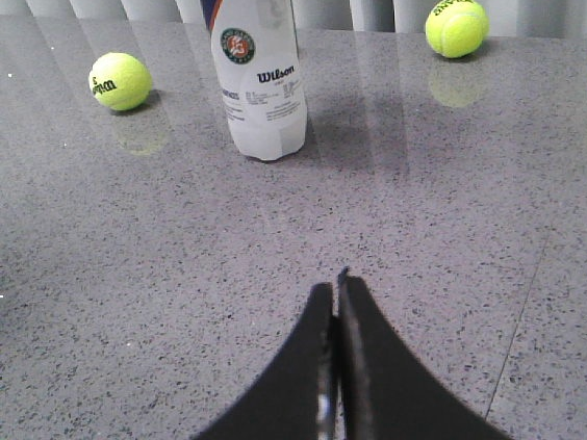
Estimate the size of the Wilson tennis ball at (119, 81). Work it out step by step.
Actual size ≈ 6.4 cm
Edge pixels: (108, 106), (131, 55)
Size in the image = √((131 − 108)² + (106 − 55)²) = 56 px
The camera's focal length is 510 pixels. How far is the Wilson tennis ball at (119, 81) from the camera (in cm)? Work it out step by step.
Distance from the camera = focal length × actual size / size in the image = 510 × 6.4 / 56 = 58.3 cm
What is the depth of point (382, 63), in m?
0.61
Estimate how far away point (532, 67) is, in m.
0.53
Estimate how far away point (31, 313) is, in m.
0.35
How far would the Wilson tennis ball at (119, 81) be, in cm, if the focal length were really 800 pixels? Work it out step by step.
Distance from the camera = focal length × actual size / size in the image = 800 × 6.4 / 56 = 91.4 cm
